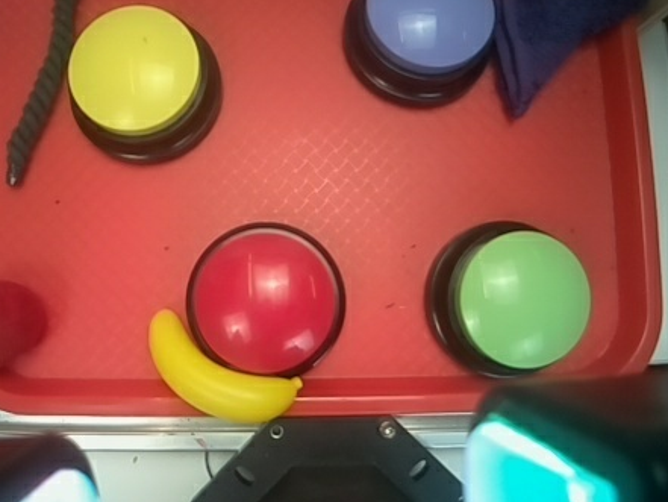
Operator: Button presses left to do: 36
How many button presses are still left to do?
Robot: There are 36 button presses left to do.
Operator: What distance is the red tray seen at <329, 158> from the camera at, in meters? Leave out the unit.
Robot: 0.292
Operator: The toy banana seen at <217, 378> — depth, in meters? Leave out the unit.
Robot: 0.243
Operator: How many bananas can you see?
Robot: There is one banana.
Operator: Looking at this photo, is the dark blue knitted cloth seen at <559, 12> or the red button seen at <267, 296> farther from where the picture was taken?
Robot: dark blue knitted cloth
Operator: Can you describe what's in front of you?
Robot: A red tray holds several round push buttons in different colours, each with a black base. A yellow toy banana lies along the near side, with a dark twisted rope and a dark blue cloth towards the far corners. Part of a round red object shows at the left edge, and parts of the gripper are visible along the bottom.
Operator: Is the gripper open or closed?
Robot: It looks open.
